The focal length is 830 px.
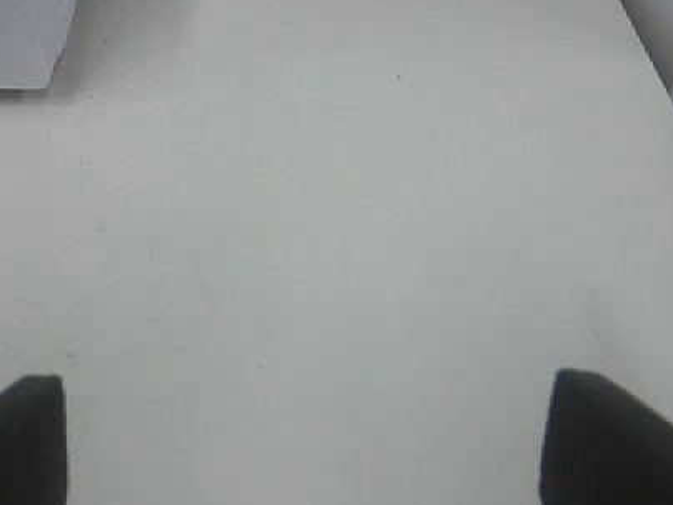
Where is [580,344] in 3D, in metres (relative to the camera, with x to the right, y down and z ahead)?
(0.123, 0.046, 0.428)

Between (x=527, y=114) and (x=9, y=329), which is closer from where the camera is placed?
(x=9, y=329)

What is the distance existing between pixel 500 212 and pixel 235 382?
0.608 feet

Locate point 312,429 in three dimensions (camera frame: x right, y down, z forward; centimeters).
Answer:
(-1.1, 8.1, 38.9)

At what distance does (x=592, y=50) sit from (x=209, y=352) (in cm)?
35.3

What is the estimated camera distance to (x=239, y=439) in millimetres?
383

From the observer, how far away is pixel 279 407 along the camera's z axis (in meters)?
0.394

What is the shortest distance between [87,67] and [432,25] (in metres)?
0.242

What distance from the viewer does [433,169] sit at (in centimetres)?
50.1

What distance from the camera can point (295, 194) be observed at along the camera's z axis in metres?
0.481

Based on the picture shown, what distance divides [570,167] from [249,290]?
214 millimetres

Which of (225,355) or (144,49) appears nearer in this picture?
(225,355)

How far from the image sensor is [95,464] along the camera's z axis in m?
0.373

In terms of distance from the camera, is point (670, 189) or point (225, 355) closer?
point (225, 355)

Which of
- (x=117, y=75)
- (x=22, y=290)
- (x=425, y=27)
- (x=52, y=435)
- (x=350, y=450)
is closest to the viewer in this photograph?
(x=52, y=435)

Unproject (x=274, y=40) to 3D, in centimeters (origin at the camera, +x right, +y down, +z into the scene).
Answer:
(-4.3, -14.7, 57.1)

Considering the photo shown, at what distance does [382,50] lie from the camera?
572mm

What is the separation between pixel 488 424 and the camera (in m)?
0.397

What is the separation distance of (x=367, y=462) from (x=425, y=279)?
110mm

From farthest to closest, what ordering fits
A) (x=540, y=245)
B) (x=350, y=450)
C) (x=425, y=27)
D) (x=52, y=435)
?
(x=425, y=27) > (x=540, y=245) > (x=350, y=450) > (x=52, y=435)

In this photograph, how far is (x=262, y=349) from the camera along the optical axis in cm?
41.4

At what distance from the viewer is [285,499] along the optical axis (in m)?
0.367

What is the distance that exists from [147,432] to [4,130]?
228 mm
